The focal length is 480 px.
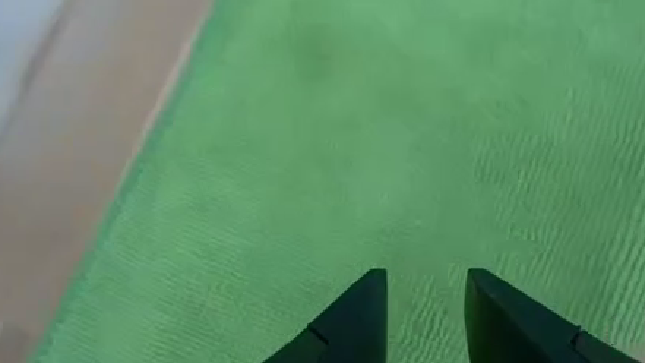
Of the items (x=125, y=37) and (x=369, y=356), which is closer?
(x=369, y=356)

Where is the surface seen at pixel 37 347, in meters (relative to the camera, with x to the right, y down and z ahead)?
(-0.082, 0.049, 0.144)

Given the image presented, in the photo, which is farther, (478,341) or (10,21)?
(10,21)

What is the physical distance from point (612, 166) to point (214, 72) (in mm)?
124

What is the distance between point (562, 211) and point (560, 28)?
57 millimetres

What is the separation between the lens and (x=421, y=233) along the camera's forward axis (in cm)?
13.0

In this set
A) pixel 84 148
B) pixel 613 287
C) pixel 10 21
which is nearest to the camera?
pixel 613 287

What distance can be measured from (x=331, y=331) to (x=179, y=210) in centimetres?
8.7

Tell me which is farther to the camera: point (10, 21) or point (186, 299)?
point (10, 21)

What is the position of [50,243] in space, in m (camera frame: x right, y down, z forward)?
(-0.082, 0.019, 0.154)

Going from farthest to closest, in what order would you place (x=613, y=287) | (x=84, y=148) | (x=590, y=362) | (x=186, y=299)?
1. (x=84, y=148)
2. (x=186, y=299)
3. (x=613, y=287)
4. (x=590, y=362)

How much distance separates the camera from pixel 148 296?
5.58 inches

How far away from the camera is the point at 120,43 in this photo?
17.0cm

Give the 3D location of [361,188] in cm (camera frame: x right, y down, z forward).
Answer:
(1.2, 0.2, 13.8)

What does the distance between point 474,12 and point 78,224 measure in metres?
0.138

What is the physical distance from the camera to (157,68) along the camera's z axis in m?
0.164

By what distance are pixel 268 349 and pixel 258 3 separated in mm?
110

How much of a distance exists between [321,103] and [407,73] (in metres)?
0.028

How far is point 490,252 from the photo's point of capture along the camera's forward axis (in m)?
0.124

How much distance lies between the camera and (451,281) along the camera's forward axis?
0.408ft

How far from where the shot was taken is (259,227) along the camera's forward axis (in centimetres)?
14.0

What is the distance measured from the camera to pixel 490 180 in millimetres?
130

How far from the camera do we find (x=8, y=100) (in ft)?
0.567
